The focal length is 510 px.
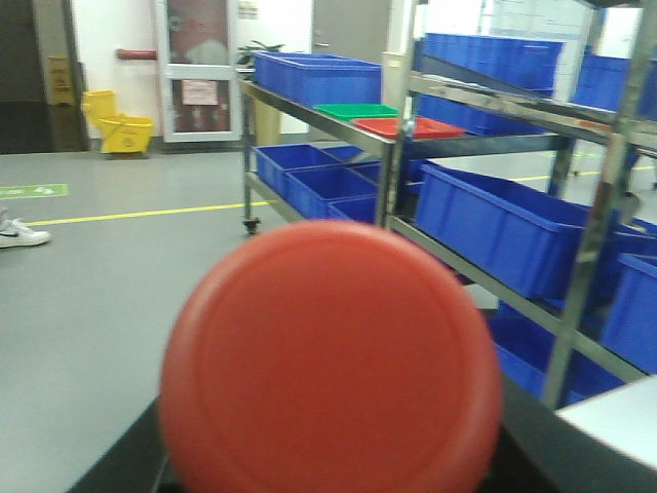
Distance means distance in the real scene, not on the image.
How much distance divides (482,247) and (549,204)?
0.362 metres

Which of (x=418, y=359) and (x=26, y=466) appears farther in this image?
(x=26, y=466)

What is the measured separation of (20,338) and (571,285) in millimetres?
1947

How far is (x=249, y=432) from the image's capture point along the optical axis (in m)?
0.064

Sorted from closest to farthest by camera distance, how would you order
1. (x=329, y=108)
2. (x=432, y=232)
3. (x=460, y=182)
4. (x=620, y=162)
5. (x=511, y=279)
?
(x=620, y=162) < (x=511, y=279) < (x=460, y=182) < (x=432, y=232) < (x=329, y=108)

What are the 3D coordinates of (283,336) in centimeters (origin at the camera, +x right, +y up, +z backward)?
(-0.6, -1.4, -6.8)

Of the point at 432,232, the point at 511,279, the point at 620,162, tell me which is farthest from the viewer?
the point at 432,232

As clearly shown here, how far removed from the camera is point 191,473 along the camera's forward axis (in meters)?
0.065

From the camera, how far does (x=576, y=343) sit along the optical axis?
995 mm

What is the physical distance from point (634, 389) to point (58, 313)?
2.111m

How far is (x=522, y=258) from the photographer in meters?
1.087

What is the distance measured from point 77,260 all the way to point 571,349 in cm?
237.2

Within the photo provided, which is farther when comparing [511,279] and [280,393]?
[511,279]

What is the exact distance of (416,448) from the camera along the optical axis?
6.4 cm

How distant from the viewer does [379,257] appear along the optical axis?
7.3 cm

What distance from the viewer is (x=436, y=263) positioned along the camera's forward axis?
0.253 feet

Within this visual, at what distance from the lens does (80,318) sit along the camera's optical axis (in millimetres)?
2122

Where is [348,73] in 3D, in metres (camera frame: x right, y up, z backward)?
(0.095, 0.685, -2.211)

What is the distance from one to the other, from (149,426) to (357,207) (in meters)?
2.038

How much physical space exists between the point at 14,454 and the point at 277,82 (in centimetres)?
175.6

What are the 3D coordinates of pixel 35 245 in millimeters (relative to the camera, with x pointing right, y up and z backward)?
(-1550, -82, -2727)

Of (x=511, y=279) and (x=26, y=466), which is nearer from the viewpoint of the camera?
(x=511, y=279)

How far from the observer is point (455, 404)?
0.219 ft
